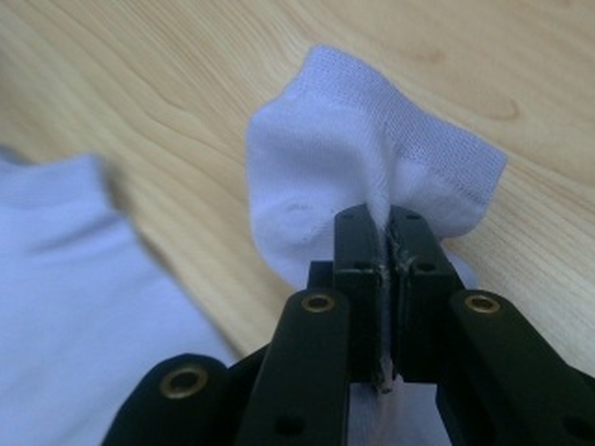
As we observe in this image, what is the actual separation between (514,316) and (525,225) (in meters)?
0.096

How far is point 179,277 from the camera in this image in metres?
0.159

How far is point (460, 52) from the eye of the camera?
6.81 inches

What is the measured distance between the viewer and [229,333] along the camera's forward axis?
0.491 feet

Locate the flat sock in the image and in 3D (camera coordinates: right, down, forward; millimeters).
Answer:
(43, 279), at (-96, 22, 163)

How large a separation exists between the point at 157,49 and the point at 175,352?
0.139 m

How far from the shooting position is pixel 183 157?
17.6cm

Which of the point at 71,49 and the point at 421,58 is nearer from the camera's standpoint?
the point at 421,58

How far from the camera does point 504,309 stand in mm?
66

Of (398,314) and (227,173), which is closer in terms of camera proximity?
(398,314)

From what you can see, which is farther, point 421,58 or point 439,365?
point 421,58

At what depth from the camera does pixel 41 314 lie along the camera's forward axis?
0.159 metres

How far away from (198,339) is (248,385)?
0.289ft

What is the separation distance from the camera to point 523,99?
0.161m

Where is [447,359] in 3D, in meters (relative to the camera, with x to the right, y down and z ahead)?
(0.028, 0.025, 0.072)

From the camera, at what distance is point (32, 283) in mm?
163

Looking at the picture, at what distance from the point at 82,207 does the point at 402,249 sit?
13.1cm

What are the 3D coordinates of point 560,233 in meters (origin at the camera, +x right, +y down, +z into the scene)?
(0.099, 0.004, 0.142)
